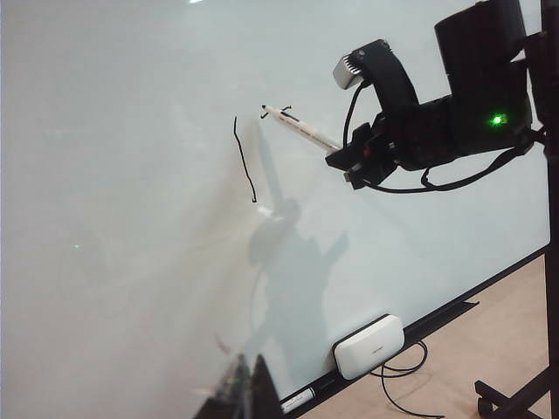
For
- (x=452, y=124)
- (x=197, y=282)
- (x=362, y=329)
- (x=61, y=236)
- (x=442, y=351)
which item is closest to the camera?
(x=452, y=124)

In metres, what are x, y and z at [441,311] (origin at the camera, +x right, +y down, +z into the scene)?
(0.285, 0.186, 0.735)

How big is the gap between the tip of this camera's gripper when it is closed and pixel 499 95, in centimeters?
30.3

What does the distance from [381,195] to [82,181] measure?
0.427 m

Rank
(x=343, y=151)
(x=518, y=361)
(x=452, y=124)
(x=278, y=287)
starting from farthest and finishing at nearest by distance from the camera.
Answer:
(x=518, y=361) > (x=278, y=287) > (x=343, y=151) > (x=452, y=124)

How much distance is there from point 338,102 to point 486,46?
0.939 feet

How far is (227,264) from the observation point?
1.769 feet

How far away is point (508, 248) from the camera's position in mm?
806

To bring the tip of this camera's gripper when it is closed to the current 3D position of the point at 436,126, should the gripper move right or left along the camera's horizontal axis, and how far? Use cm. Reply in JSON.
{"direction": "right", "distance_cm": 14.1}

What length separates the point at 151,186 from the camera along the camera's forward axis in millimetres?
479

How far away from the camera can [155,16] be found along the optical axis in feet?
1.475

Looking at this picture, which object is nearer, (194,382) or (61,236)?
(61,236)

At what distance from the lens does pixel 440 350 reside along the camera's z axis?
1.615 meters

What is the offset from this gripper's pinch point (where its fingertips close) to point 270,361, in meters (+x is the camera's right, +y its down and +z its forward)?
(-0.016, 0.189, 0.500)

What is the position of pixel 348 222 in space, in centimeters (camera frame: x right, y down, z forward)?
(9.5, 1.8, 61.7)

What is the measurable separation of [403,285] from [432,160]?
375 mm

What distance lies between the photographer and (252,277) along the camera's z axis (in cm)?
55.9

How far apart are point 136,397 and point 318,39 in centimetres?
53.1

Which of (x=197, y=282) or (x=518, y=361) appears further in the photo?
(x=518, y=361)

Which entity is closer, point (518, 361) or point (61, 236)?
point (61, 236)

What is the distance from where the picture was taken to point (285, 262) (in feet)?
1.899

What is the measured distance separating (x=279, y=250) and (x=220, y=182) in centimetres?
13.4

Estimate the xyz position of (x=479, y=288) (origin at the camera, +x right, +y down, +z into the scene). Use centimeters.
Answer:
(37.7, 15.3, 78.3)

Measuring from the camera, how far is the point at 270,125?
21.03 inches

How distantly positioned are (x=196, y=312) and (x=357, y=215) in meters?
0.281

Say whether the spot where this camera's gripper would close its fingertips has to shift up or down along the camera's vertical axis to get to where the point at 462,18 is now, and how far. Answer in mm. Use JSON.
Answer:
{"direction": "up", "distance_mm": 185}

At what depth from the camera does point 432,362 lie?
1561 millimetres
